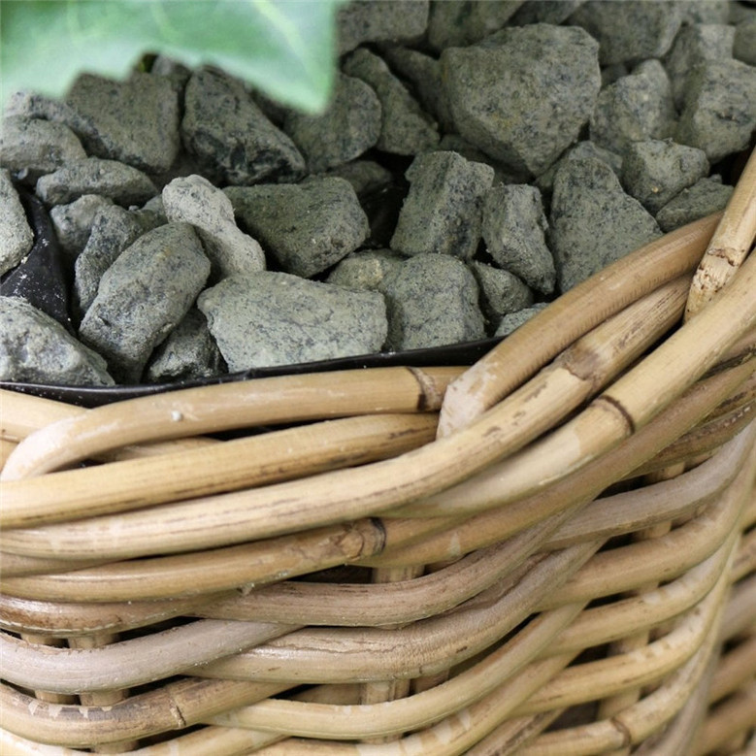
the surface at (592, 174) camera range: 34.0 cm
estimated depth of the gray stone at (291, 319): 29.7 cm
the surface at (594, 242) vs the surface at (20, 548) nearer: the surface at (20, 548)
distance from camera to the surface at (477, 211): 33.4 cm
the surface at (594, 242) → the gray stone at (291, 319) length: 7.3 cm
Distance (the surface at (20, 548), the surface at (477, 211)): 13.3 cm
